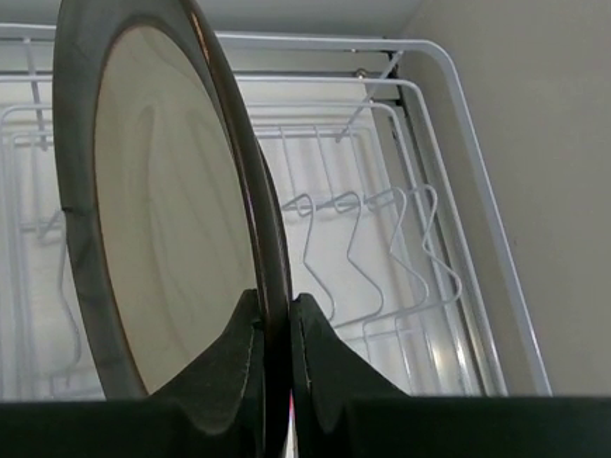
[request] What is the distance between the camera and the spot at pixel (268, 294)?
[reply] 4.7 in
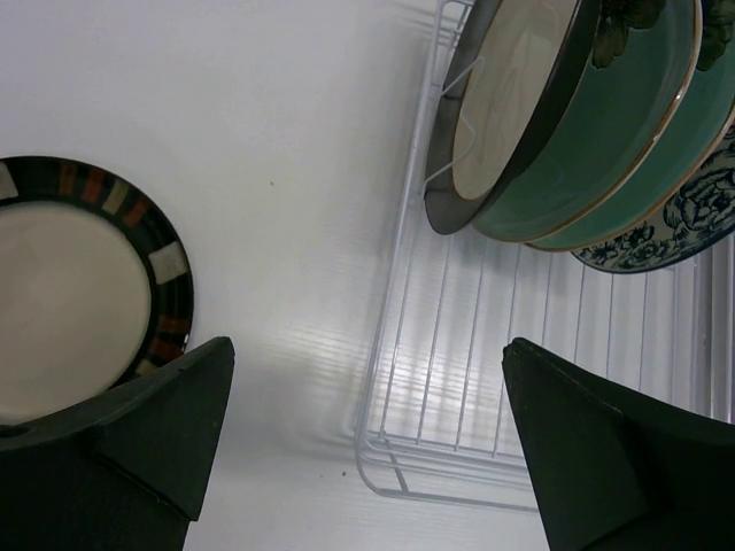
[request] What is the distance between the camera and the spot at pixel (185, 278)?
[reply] 13.0 in
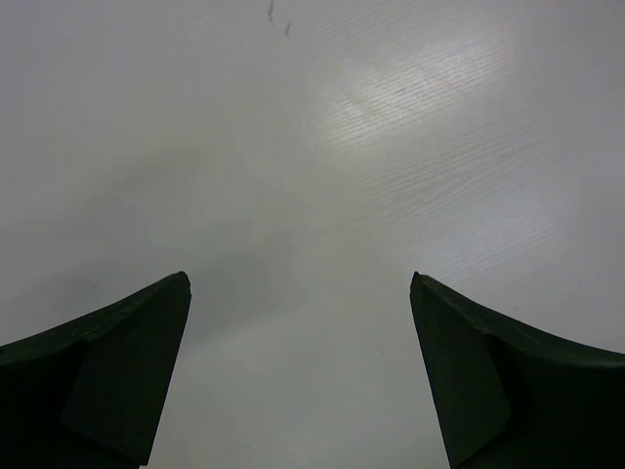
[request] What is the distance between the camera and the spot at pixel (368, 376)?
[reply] 14.1 in
